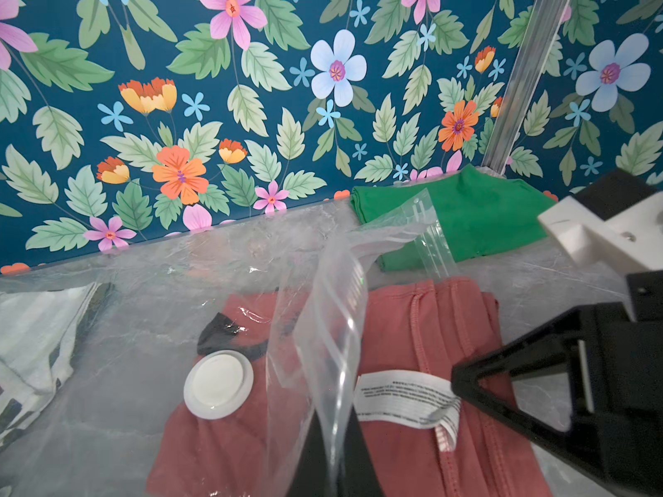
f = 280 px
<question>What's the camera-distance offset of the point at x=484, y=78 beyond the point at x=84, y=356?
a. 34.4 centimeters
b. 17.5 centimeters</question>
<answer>b</answer>
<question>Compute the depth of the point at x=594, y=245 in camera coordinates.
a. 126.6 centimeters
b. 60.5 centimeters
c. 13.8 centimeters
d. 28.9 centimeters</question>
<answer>c</answer>
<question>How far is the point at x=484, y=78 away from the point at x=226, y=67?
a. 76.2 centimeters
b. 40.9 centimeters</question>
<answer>b</answer>
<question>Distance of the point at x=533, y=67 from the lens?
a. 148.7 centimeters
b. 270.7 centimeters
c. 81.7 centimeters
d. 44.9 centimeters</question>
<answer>d</answer>
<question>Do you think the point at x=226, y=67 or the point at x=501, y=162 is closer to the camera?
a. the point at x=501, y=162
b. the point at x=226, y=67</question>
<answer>b</answer>
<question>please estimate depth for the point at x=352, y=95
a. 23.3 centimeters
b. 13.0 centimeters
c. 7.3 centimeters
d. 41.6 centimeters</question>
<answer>d</answer>
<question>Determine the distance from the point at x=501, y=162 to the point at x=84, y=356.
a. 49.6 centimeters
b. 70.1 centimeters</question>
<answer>b</answer>
